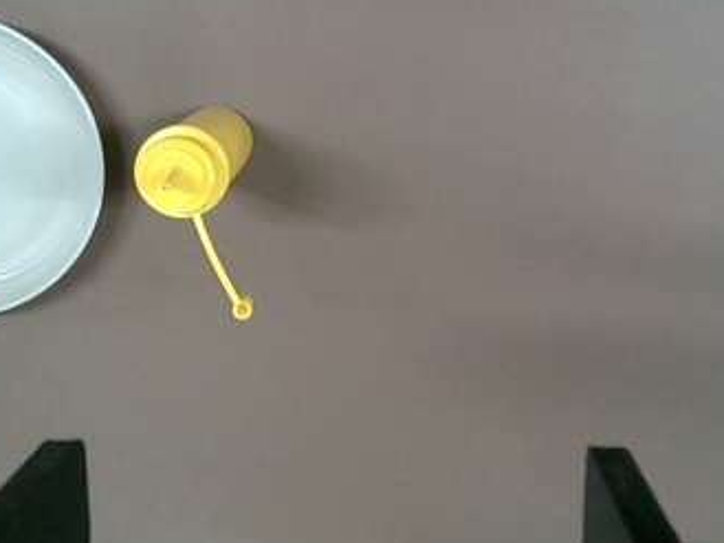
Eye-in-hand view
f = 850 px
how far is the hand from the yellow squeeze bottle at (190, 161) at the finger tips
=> Looks like 27.8 centimeters.
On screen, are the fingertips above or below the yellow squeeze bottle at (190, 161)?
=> The fingertips appear below the yellow squeeze bottle at (190, 161) in the camera image.
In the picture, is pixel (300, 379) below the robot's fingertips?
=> No.
